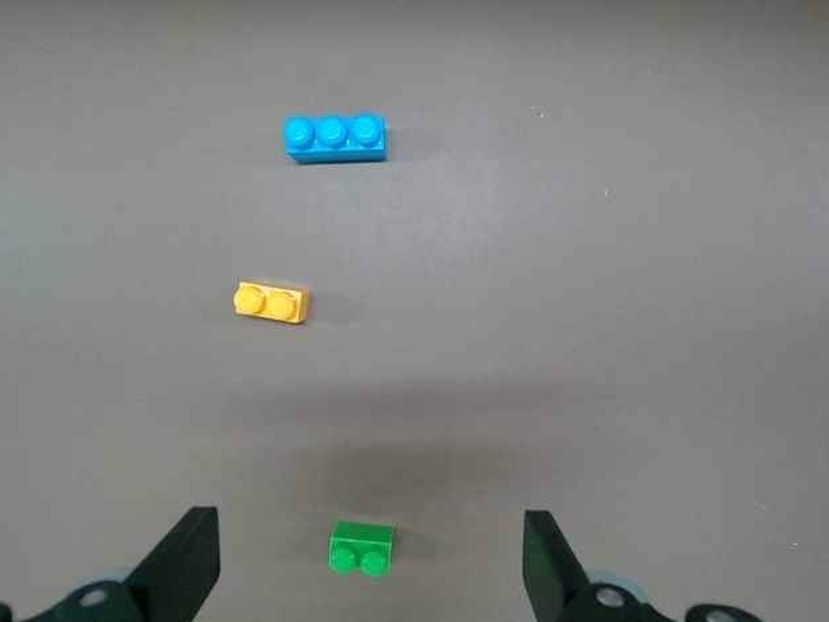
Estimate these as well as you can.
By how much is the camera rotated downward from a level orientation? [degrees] 87
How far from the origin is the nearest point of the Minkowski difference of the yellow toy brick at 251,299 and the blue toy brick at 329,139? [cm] 12.4
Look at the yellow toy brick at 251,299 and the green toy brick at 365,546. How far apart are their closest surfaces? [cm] 21.7
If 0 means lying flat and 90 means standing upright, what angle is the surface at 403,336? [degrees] 0
